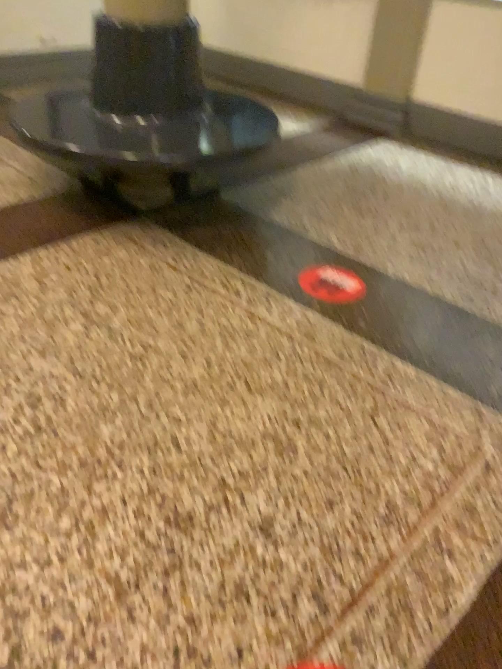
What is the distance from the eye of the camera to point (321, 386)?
6.28ft

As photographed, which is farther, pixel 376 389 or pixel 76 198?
pixel 76 198

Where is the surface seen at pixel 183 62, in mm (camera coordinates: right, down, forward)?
(-317, -1251, 2633)

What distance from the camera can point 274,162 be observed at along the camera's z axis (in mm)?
3770

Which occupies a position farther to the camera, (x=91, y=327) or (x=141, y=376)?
(x=91, y=327)

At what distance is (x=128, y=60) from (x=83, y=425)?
177 cm

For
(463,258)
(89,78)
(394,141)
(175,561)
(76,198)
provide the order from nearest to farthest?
(175,561)
(463,258)
(76,198)
(89,78)
(394,141)

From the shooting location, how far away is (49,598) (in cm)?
125

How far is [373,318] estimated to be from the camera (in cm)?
228

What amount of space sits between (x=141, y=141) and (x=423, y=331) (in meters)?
1.49

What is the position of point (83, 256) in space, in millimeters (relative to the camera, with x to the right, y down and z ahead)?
(-755, -323, 2527)

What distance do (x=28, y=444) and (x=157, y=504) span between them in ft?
1.43

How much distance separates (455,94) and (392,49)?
0.60 m

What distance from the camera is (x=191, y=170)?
2.52 m

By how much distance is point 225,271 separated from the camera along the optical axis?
2.51m

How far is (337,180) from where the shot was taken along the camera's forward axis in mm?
3592

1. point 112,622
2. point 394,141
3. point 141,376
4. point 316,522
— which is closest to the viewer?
point 112,622

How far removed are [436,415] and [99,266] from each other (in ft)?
5.02

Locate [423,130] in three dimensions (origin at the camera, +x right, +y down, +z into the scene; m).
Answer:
(1.35, -1.53, 4.34)

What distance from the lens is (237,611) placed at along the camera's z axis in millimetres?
1260

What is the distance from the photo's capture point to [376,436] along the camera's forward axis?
5.70 ft

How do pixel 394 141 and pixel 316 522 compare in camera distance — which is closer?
pixel 316 522

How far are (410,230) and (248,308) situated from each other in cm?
123
